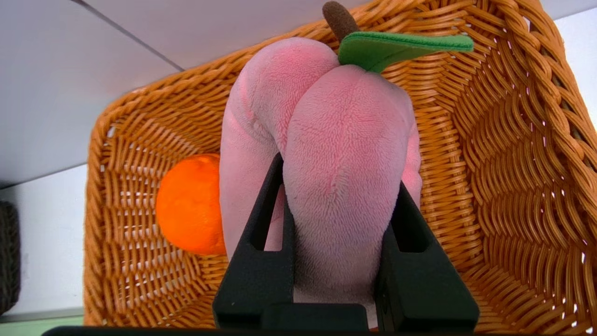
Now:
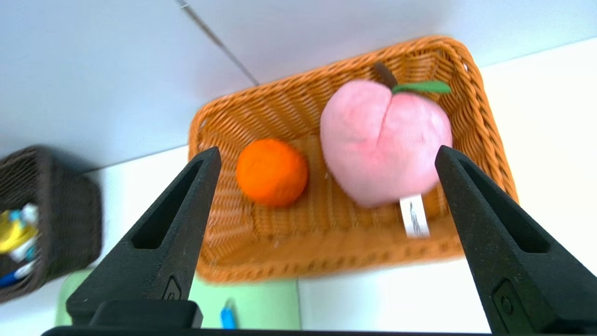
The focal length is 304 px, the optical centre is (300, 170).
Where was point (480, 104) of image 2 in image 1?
[561, 93]
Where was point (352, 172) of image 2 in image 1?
hidden
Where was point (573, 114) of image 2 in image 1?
out of view
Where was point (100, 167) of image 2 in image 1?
[17, 182]
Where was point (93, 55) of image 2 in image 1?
out of view
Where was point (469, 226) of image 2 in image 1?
on the gripper
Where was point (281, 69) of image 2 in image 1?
[212, 42]
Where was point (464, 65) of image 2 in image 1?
[525, 18]
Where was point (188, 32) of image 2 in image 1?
out of view
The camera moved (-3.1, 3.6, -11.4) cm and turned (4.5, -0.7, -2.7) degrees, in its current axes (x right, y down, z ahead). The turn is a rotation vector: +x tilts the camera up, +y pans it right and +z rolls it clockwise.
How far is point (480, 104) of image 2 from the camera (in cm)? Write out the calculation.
Same point in image 1: (561, 93)
Lens distortion: small
With the camera's turn undone = (561, 93) rotated by (-4.5, 0.7, 2.7) degrees = (566, 130)
Disparity in x = 566 - 480 = 86 px
Pixels from centre = 566 - 300 = 266 px
Depth = (focal length × move right - pixels from centre × move ahead) / disparity = (304 × (-3.1) - 266 × (-11.4)) / 86 = (-942.4 - (-3032.4)) / 86 = 2090 / 86 = 24.3 cm
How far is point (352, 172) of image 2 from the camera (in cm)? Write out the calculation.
Same point in image 1: hidden, so can't triangulate
Depth by eye ≈ 28.0 cm
